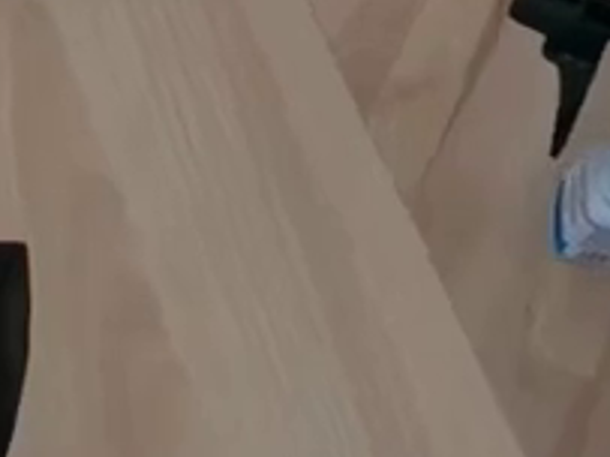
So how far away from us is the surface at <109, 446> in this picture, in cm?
About 37.2 cm
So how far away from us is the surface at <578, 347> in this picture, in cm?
About 57.5 cm
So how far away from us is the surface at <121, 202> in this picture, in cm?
About 40.7 cm
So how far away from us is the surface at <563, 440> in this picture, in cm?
About 55.4 cm
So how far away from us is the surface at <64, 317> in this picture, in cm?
About 38.6 cm
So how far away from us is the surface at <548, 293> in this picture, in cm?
About 58.5 cm
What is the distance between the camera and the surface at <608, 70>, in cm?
About 64.5 cm
